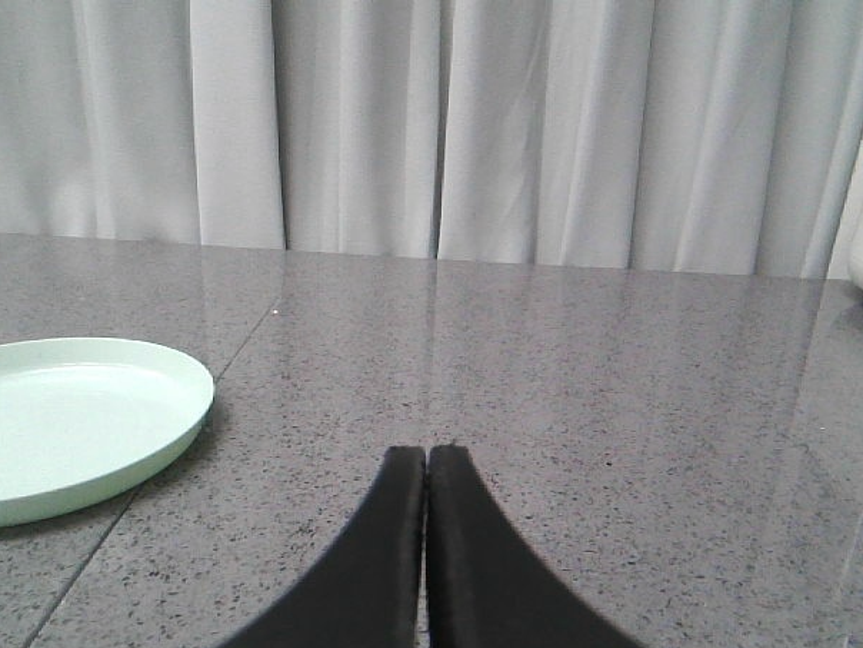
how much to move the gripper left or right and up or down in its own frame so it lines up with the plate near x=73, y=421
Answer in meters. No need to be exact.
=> In gripper coordinates, pointing the fingers straight at the plate near x=73, y=421 calls for a shift of 0.16 metres to the left and 0.09 metres down.
